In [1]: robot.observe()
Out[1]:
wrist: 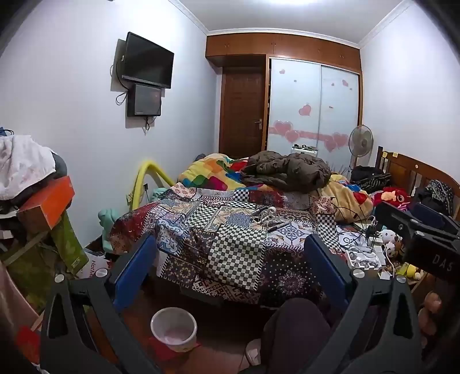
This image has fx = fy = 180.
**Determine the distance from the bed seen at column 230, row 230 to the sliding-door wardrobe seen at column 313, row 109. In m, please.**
approximately 2.36 m

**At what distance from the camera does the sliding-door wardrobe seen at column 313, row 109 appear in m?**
approximately 2.23 m

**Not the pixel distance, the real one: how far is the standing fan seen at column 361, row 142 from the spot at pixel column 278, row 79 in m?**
approximately 1.47 m

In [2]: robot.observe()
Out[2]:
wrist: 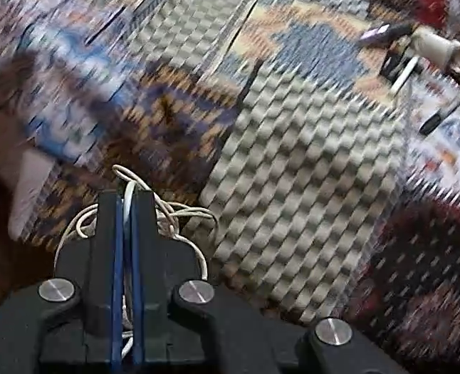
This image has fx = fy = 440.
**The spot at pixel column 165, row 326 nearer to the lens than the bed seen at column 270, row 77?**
yes

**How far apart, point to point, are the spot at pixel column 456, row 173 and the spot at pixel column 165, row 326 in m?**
approximately 0.46 m

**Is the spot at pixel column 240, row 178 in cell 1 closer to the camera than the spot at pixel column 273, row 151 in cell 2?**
no

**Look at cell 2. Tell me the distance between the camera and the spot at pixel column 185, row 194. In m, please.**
approximately 0.45 m

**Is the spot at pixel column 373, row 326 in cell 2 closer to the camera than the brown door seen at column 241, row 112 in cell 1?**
yes

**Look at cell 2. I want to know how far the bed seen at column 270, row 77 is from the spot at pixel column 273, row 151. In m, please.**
approximately 0.09 m

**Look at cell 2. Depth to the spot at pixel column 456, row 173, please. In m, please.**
approximately 0.46 m

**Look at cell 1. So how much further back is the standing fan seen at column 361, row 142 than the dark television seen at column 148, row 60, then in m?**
approximately 0.58 m

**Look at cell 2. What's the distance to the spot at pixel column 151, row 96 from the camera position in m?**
approximately 0.44 m

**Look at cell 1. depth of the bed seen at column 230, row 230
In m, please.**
approximately 0.69 m

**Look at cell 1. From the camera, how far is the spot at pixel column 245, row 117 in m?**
approximately 3.10 m

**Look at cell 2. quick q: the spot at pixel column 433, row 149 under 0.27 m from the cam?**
no

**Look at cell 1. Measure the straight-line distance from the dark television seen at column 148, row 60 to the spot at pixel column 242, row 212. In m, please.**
approximately 1.48 m

